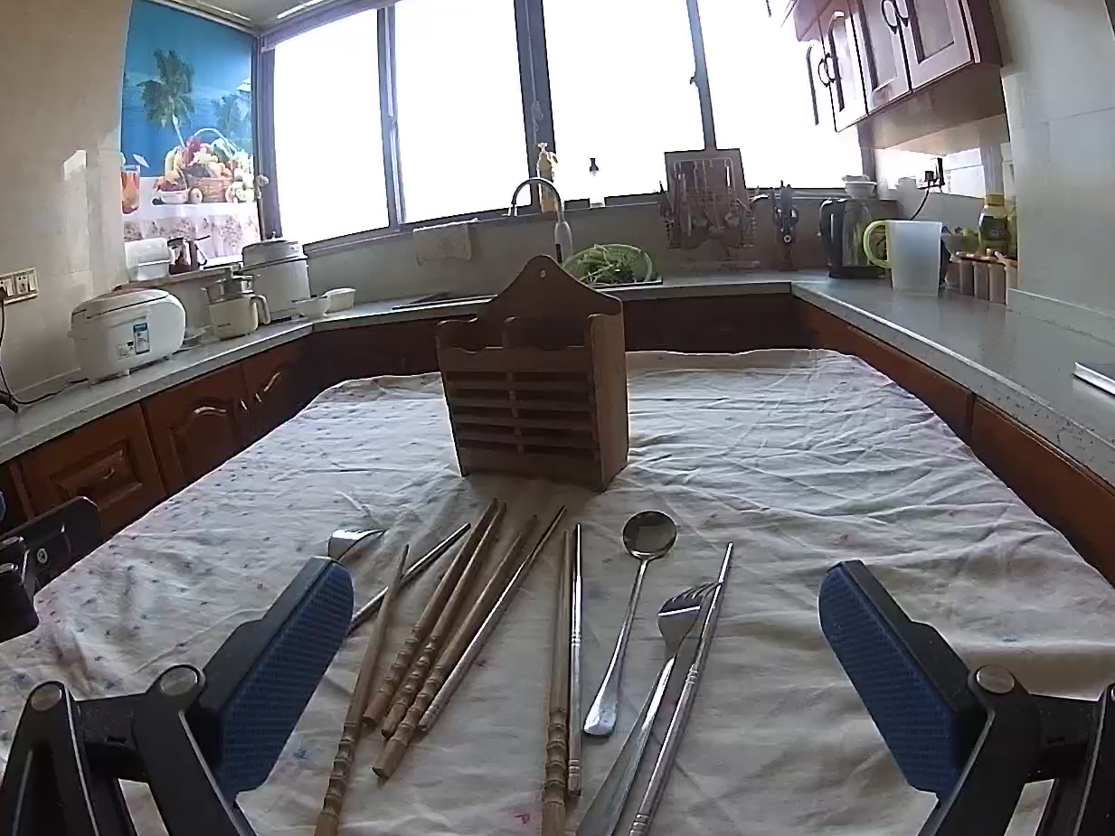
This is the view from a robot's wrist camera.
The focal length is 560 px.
narrower than 11 in, the wooden holder at (534,373)?

yes

Please determine how far apart the spoon at (650,532) and the wooden holder at (534,373) are. [inches] Leave out the unit.

6.3

The kettle at (845,219) or the spoon at (650,532), which one's closer?

spoon

